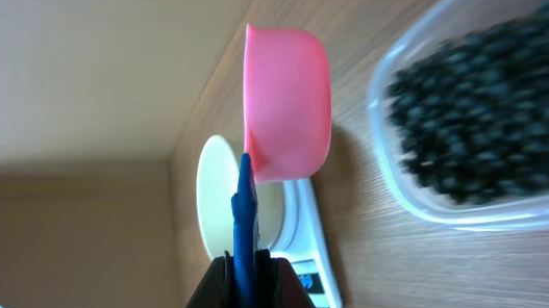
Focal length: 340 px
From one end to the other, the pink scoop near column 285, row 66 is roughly sixty-one millimetres.
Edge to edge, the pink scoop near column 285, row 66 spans thirty-three millimetres.
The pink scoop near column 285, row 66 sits one hundred thirty-one millimetres from the camera.
